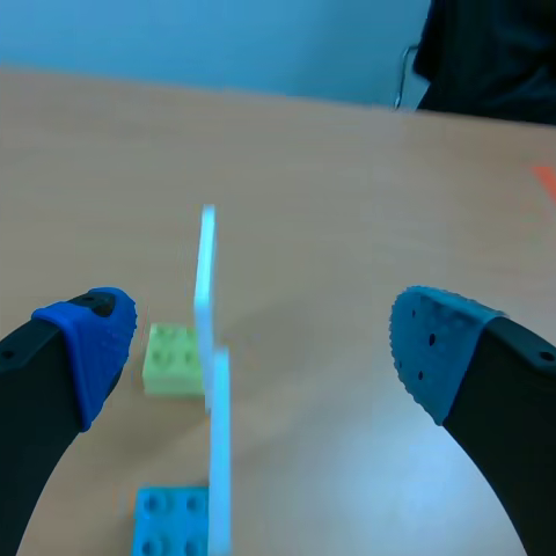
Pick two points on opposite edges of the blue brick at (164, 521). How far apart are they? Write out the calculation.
Actual size ≈ 2.9 cm
Endpoints: (134, 521), (207, 521)
Apparent size = 207 - 134 = 73 px
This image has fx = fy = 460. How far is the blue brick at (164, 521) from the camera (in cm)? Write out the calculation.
Depth = focal length × actual size / apparent size = 460 × 2.9 / 73 = 18.3 cm
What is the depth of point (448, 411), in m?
0.10
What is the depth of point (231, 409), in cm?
24.4
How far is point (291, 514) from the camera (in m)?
0.21
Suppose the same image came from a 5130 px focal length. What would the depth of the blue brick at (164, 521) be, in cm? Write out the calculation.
Depth = focal length × actual size / apparent size = 5130 × 2.9 / 73 = 203.8 cm
